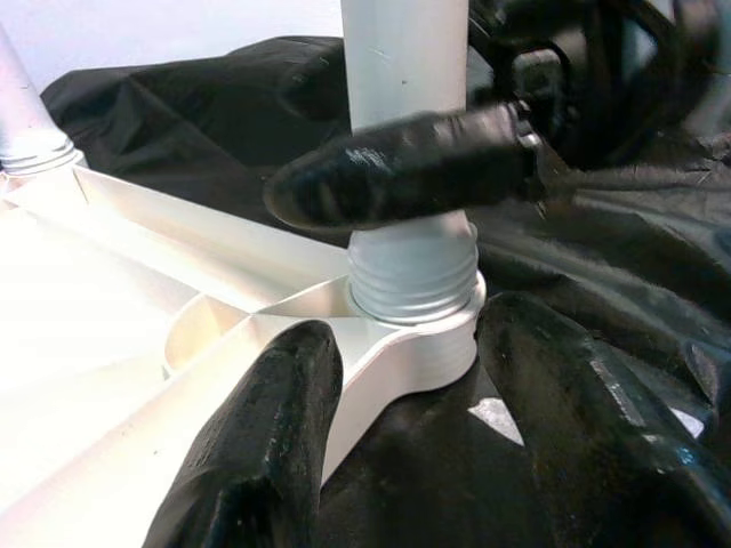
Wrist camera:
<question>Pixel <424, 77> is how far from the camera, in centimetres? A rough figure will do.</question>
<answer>13 centimetres</answer>
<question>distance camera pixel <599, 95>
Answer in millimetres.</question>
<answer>129 millimetres</answer>
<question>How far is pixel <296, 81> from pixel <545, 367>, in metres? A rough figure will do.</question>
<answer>0.16 metres</answer>
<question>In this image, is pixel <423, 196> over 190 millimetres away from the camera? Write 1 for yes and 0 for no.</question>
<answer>0</answer>
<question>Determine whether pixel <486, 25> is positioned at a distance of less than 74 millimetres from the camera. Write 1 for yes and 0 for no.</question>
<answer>0</answer>
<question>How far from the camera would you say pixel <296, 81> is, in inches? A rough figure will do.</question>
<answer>7 inches</answer>
